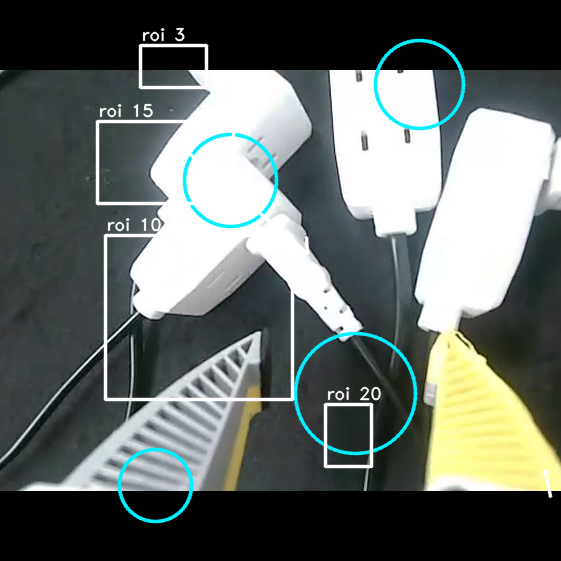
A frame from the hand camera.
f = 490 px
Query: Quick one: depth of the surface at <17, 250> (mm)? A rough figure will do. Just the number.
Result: 193
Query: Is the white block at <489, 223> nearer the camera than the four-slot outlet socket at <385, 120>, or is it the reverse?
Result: white block
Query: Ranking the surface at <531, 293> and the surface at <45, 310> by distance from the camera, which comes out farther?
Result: surface at <45, 310>
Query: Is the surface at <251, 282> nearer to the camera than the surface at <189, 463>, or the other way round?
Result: surface at <189, 463>
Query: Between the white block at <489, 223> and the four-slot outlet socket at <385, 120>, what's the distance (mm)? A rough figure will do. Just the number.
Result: 44
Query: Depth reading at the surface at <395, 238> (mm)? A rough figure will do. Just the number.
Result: 143
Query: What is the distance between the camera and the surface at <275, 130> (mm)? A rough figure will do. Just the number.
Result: 154
